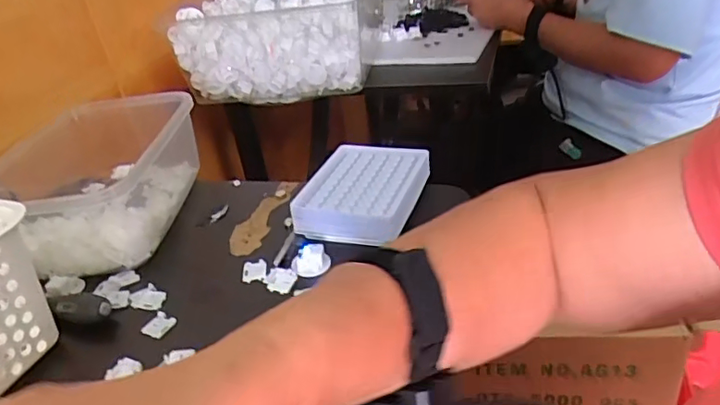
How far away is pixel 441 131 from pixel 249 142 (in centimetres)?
33.3

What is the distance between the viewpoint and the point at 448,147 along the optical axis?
3.326 feet

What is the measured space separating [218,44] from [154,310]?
44.1cm

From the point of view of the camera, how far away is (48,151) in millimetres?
675

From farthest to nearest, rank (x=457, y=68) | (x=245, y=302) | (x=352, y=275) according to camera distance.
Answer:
1. (x=457, y=68)
2. (x=245, y=302)
3. (x=352, y=275)

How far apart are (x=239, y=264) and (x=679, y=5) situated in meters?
0.715

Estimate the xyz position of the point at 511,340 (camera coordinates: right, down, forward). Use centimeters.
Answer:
(8.5, 7.8, 31.4)

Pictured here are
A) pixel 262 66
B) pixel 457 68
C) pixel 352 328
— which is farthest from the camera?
pixel 457 68

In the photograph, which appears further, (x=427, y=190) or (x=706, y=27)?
(x=706, y=27)

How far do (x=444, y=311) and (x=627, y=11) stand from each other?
27.71 inches

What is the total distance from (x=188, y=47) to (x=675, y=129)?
75.7 cm

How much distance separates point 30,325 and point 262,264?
17.7 cm

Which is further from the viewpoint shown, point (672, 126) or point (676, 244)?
point (672, 126)

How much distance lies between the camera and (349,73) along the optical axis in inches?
31.07

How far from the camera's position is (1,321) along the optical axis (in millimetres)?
387

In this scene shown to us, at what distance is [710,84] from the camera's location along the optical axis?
2.835 ft

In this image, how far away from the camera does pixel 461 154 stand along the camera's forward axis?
1.036m

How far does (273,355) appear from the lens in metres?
0.201

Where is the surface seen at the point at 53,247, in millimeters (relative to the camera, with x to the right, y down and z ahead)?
(-271, 40, 498)

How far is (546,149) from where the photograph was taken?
100.1 cm

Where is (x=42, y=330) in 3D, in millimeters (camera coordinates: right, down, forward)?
(-238, 96, 422)

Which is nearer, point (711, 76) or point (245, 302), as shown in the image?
point (245, 302)

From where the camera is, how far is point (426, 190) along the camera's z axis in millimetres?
562
